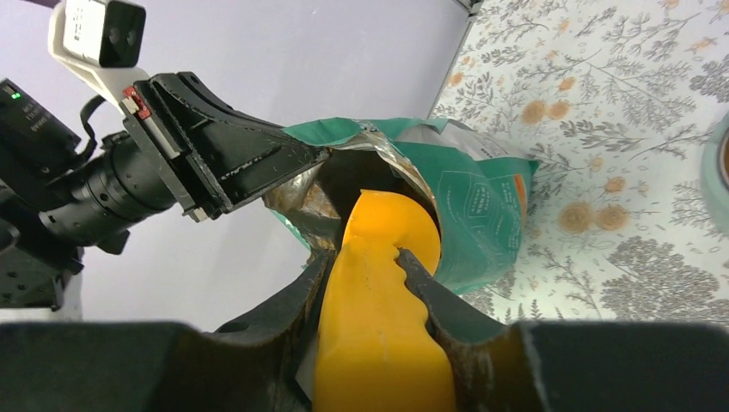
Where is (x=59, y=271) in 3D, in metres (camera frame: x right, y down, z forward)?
(-0.230, 0.046, 0.275)

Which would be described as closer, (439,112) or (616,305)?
(616,305)

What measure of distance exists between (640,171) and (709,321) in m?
0.160

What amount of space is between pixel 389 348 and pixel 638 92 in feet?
1.643

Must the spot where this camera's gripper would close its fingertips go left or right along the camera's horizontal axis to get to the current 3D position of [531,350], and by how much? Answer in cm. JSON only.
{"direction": "right", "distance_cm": 1.6}

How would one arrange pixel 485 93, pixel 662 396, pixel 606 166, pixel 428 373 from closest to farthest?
pixel 662 396 → pixel 428 373 → pixel 606 166 → pixel 485 93

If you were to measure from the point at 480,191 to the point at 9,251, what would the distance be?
34.5 cm

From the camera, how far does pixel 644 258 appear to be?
0.370 m

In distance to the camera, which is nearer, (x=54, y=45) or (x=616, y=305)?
(x=54, y=45)

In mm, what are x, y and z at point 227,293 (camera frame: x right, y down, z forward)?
(-298, 176, 785)

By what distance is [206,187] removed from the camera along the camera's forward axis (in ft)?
0.834

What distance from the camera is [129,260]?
2.254 feet

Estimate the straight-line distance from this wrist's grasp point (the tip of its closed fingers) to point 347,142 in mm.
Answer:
109

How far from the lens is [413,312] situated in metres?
0.082

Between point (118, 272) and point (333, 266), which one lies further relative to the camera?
point (118, 272)

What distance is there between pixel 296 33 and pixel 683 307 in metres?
0.691

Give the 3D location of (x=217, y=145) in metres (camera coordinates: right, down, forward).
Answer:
(-0.105, -0.045, 0.257)

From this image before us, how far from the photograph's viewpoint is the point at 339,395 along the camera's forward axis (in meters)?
0.062

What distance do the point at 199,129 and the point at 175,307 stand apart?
62.5cm

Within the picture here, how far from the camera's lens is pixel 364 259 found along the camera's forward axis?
0.123 metres

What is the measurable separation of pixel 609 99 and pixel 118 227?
1.760 feet

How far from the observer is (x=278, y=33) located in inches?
26.65

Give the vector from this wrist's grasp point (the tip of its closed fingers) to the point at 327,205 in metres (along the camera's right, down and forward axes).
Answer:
(-0.032, -0.022, 0.148)

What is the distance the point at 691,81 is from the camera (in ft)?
1.257

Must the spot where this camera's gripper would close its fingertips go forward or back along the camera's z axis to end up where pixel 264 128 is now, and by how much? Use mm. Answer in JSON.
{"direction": "forward", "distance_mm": 107}

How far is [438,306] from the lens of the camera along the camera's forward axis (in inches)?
3.40

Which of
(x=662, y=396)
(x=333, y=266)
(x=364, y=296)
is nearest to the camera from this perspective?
(x=662, y=396)
